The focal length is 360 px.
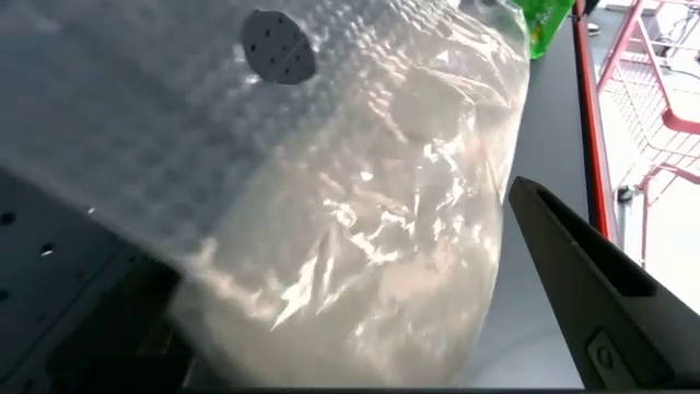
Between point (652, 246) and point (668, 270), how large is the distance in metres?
0.089

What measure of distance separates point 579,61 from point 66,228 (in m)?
0.497

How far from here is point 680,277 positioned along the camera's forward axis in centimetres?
118.8

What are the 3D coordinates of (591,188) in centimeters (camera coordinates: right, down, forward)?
(19.8, -1.2, 29.5)

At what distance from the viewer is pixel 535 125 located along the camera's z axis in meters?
0.331

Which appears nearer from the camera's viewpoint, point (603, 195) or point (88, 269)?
point (88, 269)

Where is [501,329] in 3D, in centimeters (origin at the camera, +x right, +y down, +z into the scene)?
(9.4, 7.9, 22.3)

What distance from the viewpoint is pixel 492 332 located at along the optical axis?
0.222 meters

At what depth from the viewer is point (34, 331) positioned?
177 millimetres

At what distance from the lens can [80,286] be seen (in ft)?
0.640

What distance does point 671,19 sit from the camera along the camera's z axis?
1.935 meters

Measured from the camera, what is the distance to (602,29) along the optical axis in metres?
2.203

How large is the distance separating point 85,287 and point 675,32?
261.8 centimetres

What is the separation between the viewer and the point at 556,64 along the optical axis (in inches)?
15.48

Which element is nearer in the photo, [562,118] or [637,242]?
[562,118]

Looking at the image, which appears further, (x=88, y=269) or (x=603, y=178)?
(x=603, y=178)

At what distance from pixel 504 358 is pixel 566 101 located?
0.881ft
